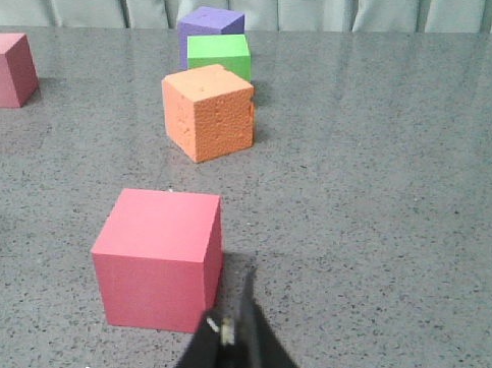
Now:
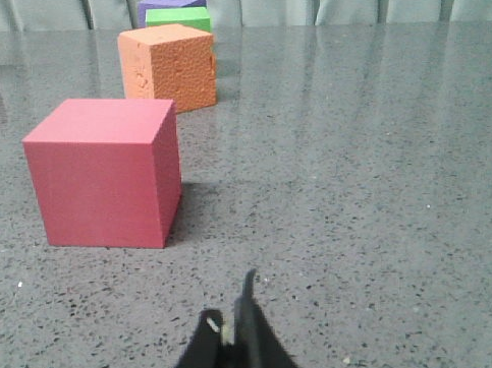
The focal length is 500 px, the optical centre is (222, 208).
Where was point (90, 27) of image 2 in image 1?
[127, 26]
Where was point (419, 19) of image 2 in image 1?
[458, 30]
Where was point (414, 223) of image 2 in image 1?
[431, 319]
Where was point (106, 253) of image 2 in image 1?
[157, 337]
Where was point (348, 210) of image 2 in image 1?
[373, 299]
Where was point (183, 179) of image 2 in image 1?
[223, 247]
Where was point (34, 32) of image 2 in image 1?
[72, 28]
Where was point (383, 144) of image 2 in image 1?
[410, 213]
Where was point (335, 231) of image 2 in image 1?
[360, 324]
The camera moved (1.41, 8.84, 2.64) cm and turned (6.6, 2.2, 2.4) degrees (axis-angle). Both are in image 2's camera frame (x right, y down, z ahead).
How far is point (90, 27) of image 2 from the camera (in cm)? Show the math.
In image 1: (127, 26)
Lens distortion: small
With the camera's turn undone = (127, 26) rotated by (-6.6, -2.2, -2.4) degrees = (104, 92)
Disparity in y = 92 − 27 = 65 px
Pixels from centre = 92 − 208 = -116 px
Depth = (focal length × move down − pixels from centre × move ahead) ÷ disparity = (500 × 8.84 − (-116) × 2.64) ÷ 65 = (4420 − (-306.24)) ÷ 65 = 4726.24 ÷ 65 = 72.7 cm
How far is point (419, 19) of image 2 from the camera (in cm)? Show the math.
In image 1: (458, 30)
Lens distortion: small
With the camera's turn undone = (458, 30) rotated by (-6.6, -2.2, -2.4) degrees = (421, 86)
Disparity in y = 86 − 19 = 67 px
Pixels from centre = 86 − 208 = -122 px
Depth = (focal length × move down − pixels from centre × move ahead) ÷ disparity = (500 × 8.84 − (-122) × 2.64) ÷ 67 = (4420 − (-322.08)) ÷ 67 = 4742.08 ÷ 67 = 70.8 cm
